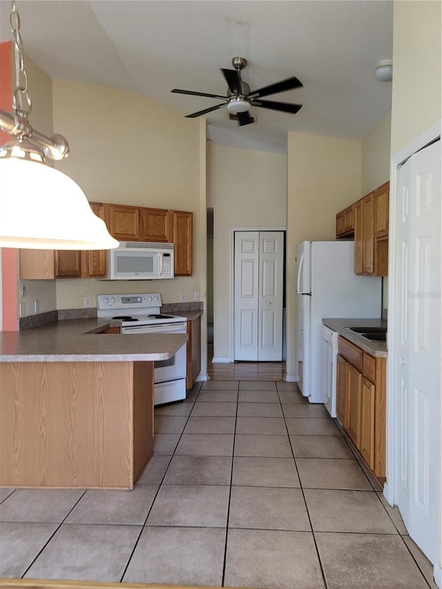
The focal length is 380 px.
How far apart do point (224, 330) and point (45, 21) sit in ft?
13.9

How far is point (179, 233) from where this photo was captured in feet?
14.4

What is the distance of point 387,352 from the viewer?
2279mm

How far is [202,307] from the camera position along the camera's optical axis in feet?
16.1

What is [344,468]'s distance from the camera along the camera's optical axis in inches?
103

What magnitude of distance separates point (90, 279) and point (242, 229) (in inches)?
99.1

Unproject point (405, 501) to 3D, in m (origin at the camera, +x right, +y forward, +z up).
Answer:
(0.99, 2.03, -1.11)

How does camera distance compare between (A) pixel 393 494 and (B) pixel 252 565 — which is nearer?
(B) pixel 252 565

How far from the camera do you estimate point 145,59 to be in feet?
11.3

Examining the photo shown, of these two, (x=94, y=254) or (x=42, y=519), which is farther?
(x=94, y=254)

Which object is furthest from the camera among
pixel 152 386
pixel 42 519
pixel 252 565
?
pixel 152 386

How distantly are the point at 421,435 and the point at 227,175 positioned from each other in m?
4.59

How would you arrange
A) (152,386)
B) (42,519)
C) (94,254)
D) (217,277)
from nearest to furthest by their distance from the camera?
(42,519) < (152,386) < (94,254) < (217,277)

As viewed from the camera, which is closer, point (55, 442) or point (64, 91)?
point (55, 442)

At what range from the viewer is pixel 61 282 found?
13.0ft

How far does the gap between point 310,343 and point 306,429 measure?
1.01 meters

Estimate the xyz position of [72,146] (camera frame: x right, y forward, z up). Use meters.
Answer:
(-1.54, 3.93, 1.54)

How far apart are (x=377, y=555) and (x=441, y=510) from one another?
41cm

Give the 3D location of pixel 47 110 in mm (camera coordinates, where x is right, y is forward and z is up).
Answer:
(-1695, 3695, 1793)

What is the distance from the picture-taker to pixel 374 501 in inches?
87.7

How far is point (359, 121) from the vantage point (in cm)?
405

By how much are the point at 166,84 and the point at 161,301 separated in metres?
2.35

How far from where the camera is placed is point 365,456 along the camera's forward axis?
254 centimetres
